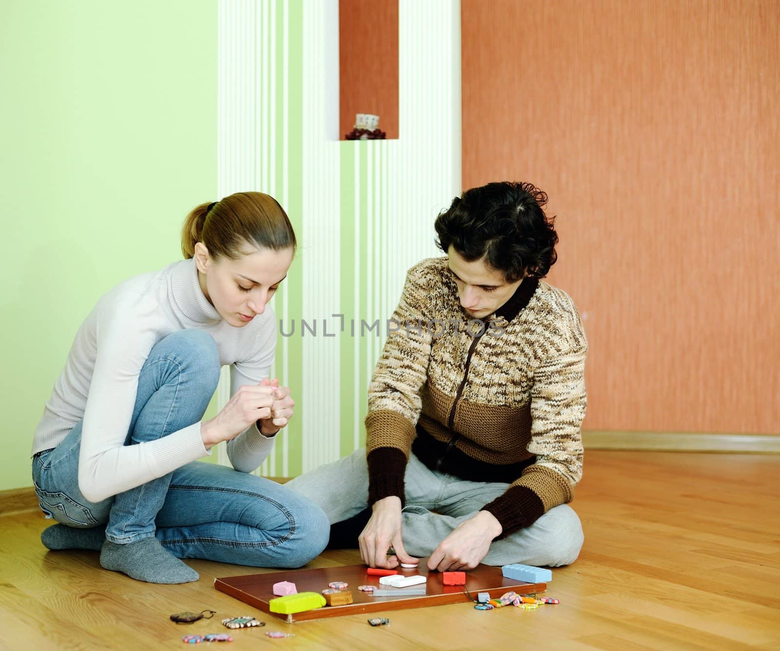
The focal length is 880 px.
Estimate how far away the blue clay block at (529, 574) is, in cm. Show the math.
Opposite edges: (501, 569), (552, 578)
True span: about 9.1 cm
Span in the image = sqrt((552 - 501)^2 + (578 - 569)^2) = 52 px
Depth = focal length * true span / span in the image = 880 * 9.1 / 52 = 154.0 cm
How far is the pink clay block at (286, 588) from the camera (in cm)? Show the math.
Opposite edges: (272, 590), (296, 586)
True span: about 3.9 cm
Span in the image = sqrt((296 - 272)^2 + (590 - 586)^2) = 24 px
Depth = focal length * true span / span in the image = 880 * 3.9 / 24 = 143.0 cm
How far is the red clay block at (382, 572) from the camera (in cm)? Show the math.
Opposite edges: (366, 570), (397, 573)
True span: about 5.5 cm
Span in the image = sqrt((397 - 366)^2 + (573 - 570)^2) = 31 px
Depth = focal length * true span / span in the image = 880 * 5.5 / 31 = 156.1 cm
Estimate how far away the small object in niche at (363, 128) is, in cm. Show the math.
Opposite edges: (345, 136), (386, 135)
True span: about 13.4 cm
Span in the image = sqrt((386 - 345)^2 + (136 - 135)^2) = 41 px
Depth = focal length * true span / span in the image = 880 * 13.4 / 41 = 287.6 cm
